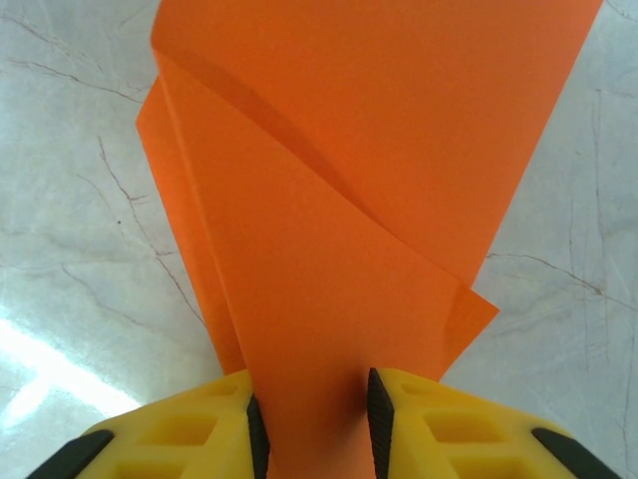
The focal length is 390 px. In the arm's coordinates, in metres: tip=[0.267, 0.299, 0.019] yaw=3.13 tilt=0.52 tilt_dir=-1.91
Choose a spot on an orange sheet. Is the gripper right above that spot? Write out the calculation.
Orange sheet: pixel (340, 147)
Where the gripper would land: (320, 388)
Offset right in the picture ≈ 0.006 m
Offset up in the picture ≈ 0.058 m
Picture right, in the arm's axes = (cos(yaw), sin(yaw)) = (cos(3.13), sin(3.13)) = (-1.000, 0.012)
Picture up, in the arm's axes = (-sin(yaw), cos(yaw)) = (-0.012, -1.000)
Move = offset right * picture right + offset up * picture up = 0.006 * (-1.000, 0.012) + 0.058 * (-0.012, -1.000) = (-0.007, -0.058) m
Goal = tip + move = (0.267, 0.299) + (-0.007, -0.058) = (0.260, 0.241) m
Distance to move = sqrt((-0.007)^2 + (-0.058)^2) = 0.058 m
Lined up (within 0.02 m)? 0.058 >= 0.02, so no
